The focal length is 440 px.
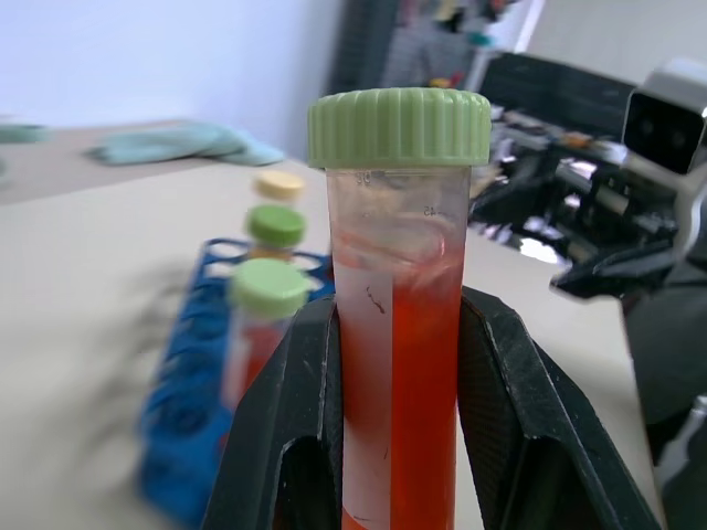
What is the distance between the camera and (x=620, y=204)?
0.785ft

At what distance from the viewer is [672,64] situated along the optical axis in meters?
0.218

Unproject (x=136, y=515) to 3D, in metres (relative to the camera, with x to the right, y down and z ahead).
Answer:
(-0.103, 0.118, 0.206)

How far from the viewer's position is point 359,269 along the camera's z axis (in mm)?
77

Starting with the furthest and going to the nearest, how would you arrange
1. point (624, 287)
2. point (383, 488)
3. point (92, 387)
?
point (92, 387) → point (624, 287) → point (383, 488)

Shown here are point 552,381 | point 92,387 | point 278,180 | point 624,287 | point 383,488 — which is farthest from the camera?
point 278,180

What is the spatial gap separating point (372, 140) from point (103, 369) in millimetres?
278

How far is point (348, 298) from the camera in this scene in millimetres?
80

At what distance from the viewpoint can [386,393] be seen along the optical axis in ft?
0.264

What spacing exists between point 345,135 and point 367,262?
21mm

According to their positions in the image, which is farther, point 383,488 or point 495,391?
point 383,488

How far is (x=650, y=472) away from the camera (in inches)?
12.29

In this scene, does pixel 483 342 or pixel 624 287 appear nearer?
pixel 483 342

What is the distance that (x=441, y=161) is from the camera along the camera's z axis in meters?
0.069

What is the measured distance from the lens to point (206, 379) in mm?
229

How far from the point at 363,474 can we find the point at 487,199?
0.183 meters

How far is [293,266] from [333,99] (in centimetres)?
14.1

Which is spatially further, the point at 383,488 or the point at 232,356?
the point at 232,356

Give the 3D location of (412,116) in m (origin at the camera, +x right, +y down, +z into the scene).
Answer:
(0.009, -0.023, 0.066)

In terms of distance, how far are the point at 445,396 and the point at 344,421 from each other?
2.1cm

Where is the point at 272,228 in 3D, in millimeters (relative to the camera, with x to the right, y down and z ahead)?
(-46, -22, 250)

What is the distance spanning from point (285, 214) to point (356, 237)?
0.633 ft

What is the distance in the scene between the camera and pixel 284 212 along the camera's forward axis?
0.265 m
